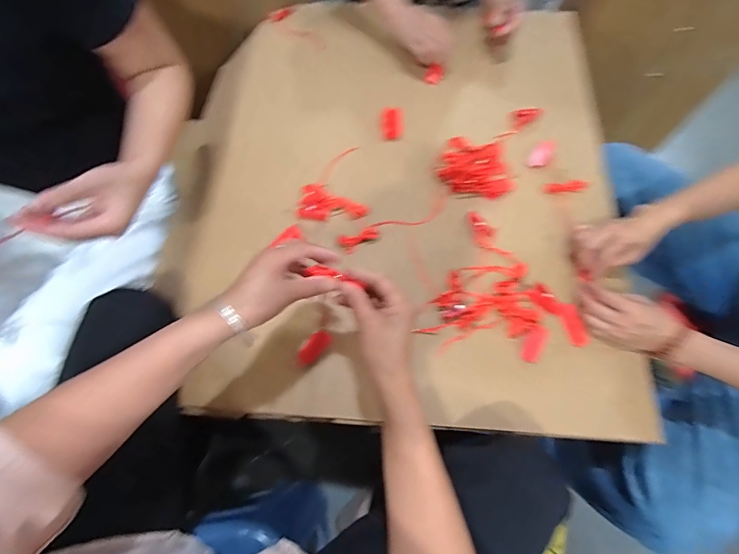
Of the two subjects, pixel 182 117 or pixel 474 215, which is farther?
pixel 474 215

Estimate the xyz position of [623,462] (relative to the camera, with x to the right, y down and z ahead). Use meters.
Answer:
(0.359, 0.262, 0.549)

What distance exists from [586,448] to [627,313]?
9.18 inches

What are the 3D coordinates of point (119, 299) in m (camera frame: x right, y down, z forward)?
(-0.321, 0.030, 0.500)

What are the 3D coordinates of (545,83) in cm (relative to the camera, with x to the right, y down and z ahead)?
(32.1, -35.4, 71.0)

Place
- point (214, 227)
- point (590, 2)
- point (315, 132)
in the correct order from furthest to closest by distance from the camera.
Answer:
point (590, 2) > point (315, 132) > point (214, 227)

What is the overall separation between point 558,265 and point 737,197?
246 millimetres

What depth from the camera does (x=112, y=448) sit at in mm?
330

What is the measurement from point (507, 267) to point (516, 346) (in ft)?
0.380

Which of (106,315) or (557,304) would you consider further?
(557,304)

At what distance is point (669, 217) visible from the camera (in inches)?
21.55

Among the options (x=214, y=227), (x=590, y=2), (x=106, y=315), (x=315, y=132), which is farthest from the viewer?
(x=590, y=2)

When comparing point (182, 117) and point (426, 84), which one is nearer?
point (182, 117)

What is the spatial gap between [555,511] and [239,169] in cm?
62.5

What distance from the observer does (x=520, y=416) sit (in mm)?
498

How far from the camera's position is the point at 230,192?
2.029 ft

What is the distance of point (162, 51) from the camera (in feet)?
1.699

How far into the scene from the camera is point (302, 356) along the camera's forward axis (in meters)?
0.515

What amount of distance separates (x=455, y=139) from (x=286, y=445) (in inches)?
29.07

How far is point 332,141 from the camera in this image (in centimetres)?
65.6

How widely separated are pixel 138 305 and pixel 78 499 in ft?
0.831

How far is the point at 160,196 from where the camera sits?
69.9 centimetres

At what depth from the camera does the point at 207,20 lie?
89.0 centimetres
